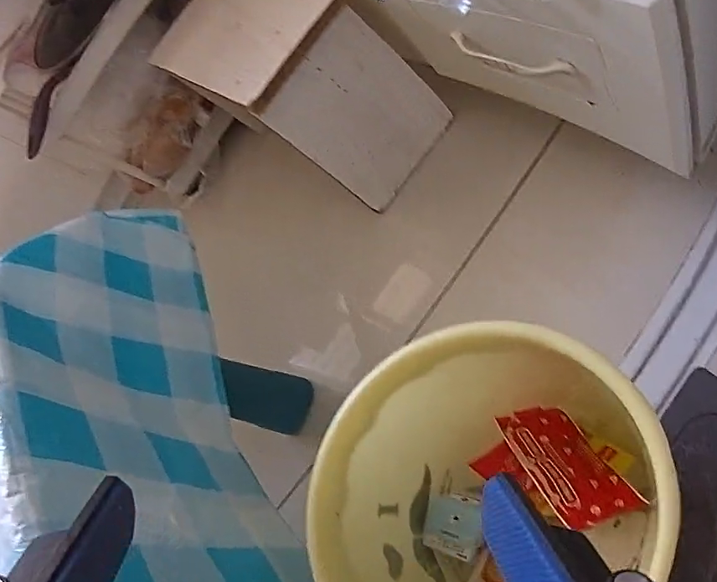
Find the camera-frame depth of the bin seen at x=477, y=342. It's about 28.8 centimetres away.
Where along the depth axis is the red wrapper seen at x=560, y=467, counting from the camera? It's about 36.2 centimetres away.
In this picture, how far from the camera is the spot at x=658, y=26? 25.4 centimetres, roughly.
